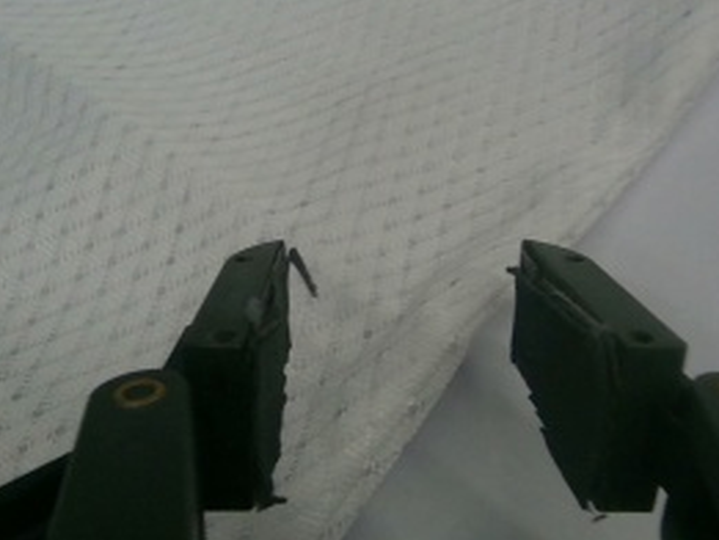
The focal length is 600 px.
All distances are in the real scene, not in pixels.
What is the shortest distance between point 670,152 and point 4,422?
157 mm

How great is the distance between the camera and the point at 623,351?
69mm

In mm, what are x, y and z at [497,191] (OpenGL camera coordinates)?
(30, 17, -132)

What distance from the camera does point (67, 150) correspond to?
0.487ft

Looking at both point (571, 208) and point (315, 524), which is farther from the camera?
point (571, 208)

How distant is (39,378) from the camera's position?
0.115 meters

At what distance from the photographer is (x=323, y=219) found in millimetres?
133

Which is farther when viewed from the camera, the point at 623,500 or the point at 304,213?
the point at 304,213

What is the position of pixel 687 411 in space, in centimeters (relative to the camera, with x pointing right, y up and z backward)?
(3.6, -1.5, -6.6)

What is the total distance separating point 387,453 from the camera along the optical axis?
0.346 ft

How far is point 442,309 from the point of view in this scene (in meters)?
0.116

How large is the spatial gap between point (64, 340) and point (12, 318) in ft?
0.041

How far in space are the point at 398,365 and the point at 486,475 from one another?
0.033 meters

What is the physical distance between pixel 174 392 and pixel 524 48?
0.439ft

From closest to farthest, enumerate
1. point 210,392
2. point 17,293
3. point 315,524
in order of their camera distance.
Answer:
point 210,392
point 315,524
point 17,293

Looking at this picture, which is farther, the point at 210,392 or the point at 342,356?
the point at 342,356

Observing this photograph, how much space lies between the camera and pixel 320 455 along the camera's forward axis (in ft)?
0.335

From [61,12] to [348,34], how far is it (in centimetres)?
8.4

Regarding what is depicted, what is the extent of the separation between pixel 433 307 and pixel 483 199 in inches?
1.16

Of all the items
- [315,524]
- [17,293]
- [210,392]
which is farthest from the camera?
[17,293]

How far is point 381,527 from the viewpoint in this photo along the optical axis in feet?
0.365

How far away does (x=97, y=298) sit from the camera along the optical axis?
124 mm

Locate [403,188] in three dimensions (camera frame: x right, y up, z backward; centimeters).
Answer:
(1.0, 1.8, -13.5)
